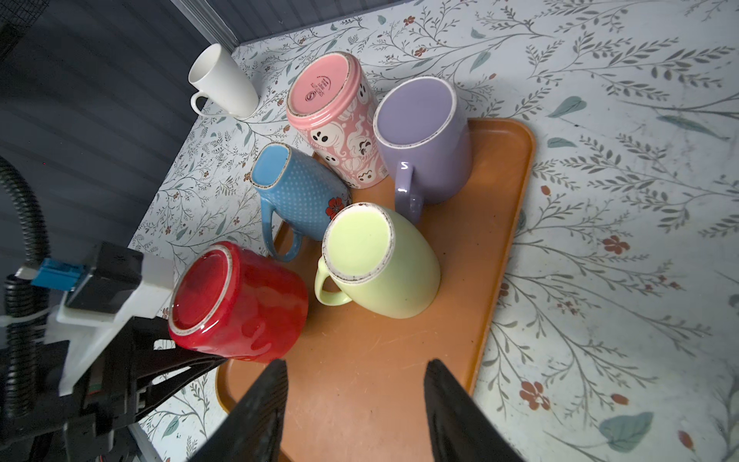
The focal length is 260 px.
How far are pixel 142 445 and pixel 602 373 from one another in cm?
52.1

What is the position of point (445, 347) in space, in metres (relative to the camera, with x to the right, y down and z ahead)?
(0.078, 0.101, 0.228)

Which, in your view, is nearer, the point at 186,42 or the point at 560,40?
the point at 560,40

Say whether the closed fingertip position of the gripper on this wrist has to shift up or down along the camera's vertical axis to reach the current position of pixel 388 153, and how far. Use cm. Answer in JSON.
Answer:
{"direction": "up", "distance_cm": 11.1}

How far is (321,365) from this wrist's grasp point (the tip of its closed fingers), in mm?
202

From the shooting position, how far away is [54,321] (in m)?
0.159

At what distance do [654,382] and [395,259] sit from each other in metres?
0.186

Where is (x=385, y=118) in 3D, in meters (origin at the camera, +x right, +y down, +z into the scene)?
(0.026, -0.092, 0.237)

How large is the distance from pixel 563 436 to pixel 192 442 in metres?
0.385

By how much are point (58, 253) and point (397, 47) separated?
2.500 feet

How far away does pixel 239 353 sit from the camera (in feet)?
0.718

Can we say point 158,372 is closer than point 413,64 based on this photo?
Yes

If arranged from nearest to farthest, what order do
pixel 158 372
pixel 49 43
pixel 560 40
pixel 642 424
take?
pixel 642 424 < pixel 158 372 < pixel 560 40 < pixel 49 43

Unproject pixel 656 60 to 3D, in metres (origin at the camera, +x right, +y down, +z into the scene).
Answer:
(0.272, -0.139, 0.234)

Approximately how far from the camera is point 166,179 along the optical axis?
591 millimetres

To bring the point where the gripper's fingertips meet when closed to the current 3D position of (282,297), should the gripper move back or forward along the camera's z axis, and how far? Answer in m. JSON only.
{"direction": "forward", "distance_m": 0.138}

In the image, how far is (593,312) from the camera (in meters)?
0.195

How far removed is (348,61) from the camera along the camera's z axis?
0.239m

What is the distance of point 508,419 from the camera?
7.71 inches

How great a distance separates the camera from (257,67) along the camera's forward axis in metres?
0.583

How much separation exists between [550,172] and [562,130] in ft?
0.146

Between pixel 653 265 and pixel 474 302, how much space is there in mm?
125

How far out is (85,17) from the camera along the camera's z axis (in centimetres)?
50.5

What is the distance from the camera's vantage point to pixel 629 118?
22.8 cm

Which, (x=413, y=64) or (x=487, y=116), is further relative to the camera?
(x=413, y=64)

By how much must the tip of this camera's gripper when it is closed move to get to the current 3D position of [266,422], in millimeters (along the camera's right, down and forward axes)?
(-24, 2, -21)

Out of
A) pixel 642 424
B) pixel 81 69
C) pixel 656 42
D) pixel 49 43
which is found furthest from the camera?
pixel 81 69
